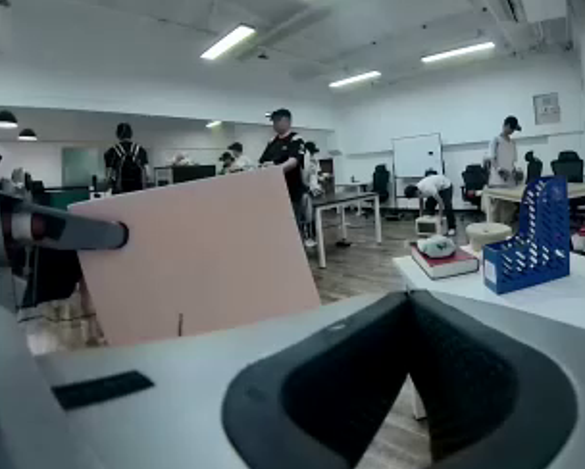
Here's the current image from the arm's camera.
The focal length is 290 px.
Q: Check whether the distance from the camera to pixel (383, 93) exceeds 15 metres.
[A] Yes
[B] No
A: [B]
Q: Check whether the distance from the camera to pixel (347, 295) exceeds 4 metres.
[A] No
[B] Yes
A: [A]
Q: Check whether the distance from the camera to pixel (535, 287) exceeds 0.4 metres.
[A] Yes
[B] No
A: [A]
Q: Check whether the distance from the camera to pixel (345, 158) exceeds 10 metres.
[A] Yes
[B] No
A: [B]
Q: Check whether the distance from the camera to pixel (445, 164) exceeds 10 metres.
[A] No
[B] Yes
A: [A]
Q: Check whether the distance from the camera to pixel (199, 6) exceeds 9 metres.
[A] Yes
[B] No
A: [B]
